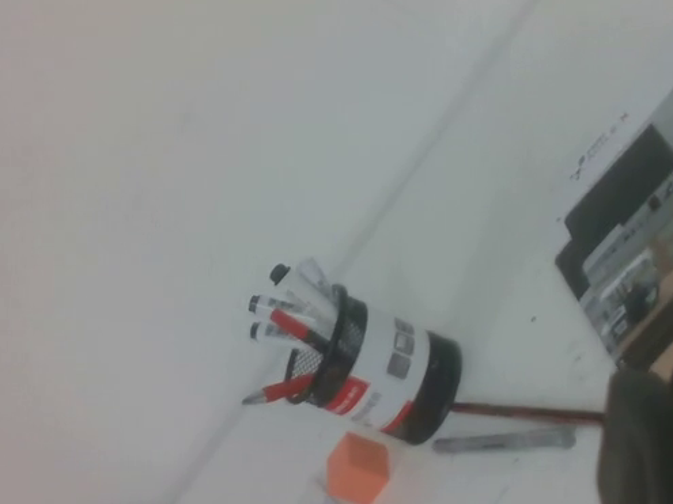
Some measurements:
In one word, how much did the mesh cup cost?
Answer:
Unknown
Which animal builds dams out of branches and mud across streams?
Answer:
Beavers build dams across streams using branches and mud.
What is the depth value of the spot at (59, 156)? Answer in a sentence.
Answer:
In camera coordinates, the spot at (59, 156) has a depth of 35.1 in.
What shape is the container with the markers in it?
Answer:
It is a cylinder with an open top.
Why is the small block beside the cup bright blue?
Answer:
It isn't blue; it's orange.
